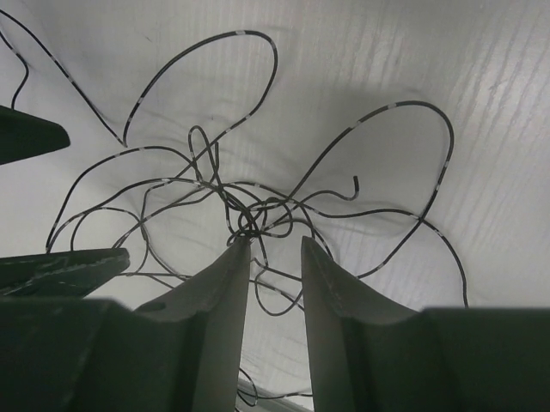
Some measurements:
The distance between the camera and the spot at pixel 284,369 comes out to 230 millimeters.
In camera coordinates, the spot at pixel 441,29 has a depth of 125 millimeters.
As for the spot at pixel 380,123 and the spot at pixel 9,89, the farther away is the spot at pixel 9,89.
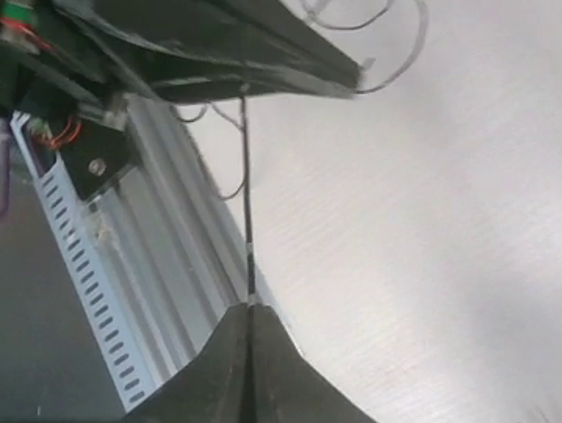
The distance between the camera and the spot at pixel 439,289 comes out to 382 millimeters.
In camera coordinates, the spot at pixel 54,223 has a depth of 545 millimeters.
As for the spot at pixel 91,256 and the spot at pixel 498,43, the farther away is the spot at pixel 91,256.
